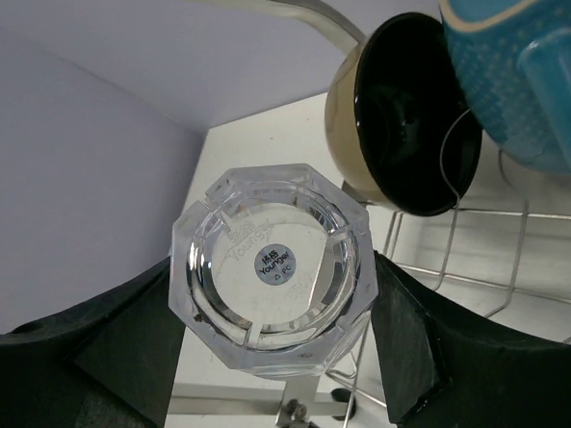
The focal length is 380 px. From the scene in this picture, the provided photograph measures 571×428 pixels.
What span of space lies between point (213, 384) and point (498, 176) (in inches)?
14.08

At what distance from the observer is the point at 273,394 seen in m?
0.24

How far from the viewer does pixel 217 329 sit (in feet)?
0.36

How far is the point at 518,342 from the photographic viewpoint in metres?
0.06

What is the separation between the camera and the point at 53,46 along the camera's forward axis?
52.3cm

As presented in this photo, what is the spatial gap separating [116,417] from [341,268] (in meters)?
0.07

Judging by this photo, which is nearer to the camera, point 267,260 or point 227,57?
point 267,260

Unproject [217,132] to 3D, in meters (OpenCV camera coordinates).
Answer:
(-0.114, -0.136, 0.633)

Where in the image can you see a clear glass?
[275,266]

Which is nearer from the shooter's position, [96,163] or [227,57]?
[227,57]

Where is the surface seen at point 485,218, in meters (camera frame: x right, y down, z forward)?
(0.138, 0.003, 0.257)

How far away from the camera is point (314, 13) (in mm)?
237

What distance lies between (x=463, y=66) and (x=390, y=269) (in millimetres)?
92

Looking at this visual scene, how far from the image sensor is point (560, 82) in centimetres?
12.1

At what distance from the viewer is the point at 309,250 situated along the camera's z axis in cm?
11.7

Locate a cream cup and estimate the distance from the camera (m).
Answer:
(402, 120), 0.237 m

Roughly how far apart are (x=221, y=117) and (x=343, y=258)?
1.723ft

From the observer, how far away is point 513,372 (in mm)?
46

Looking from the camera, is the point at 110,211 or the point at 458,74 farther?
the point at 110,211

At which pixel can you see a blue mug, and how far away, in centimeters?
[517,72], 13.1 centimeters
